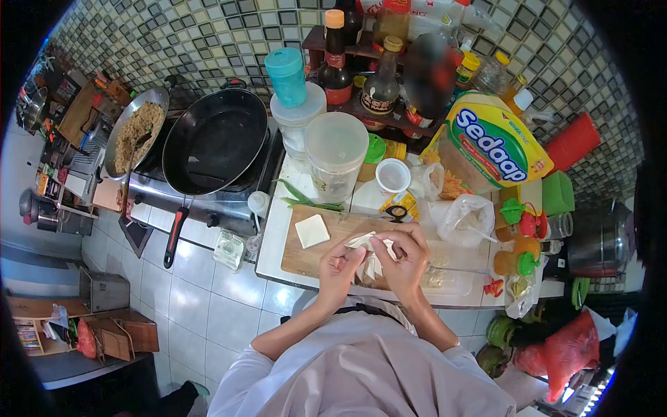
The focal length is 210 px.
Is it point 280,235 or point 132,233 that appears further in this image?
point 132,233

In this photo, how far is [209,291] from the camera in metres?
1.300

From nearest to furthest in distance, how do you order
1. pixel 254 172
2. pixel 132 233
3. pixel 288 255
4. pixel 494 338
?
pixel 288 255, pixel 254 172, pixel 494 338, pixel 132 233

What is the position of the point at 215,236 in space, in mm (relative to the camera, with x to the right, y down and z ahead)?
(-375, 75, 662)

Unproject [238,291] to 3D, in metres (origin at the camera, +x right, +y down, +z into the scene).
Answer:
(-0.585, 0.517, 1.295)

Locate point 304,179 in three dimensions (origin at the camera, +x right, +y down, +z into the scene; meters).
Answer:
(-0.048, -0.082, 0.492)

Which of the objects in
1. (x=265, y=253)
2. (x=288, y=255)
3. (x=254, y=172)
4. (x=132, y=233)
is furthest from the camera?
(x=132, y=233)

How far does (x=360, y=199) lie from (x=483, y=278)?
38.7 cm

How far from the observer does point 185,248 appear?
1.324 metres

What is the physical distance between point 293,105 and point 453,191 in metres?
0.365

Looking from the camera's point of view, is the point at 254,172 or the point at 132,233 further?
the point at 132,233

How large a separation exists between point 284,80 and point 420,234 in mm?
279

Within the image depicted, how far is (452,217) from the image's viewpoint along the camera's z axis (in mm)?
375

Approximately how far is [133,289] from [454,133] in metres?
2.328

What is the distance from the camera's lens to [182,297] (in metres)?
1.276

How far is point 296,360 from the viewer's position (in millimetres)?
215

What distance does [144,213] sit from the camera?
27.15 inches

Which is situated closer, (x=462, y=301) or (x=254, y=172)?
(x=462, y=301)

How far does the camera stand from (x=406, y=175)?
405 millimetres

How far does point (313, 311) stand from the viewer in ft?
0.981

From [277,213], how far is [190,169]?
13.59 inches

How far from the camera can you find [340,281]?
11.30 inches

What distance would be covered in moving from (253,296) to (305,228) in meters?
1.113
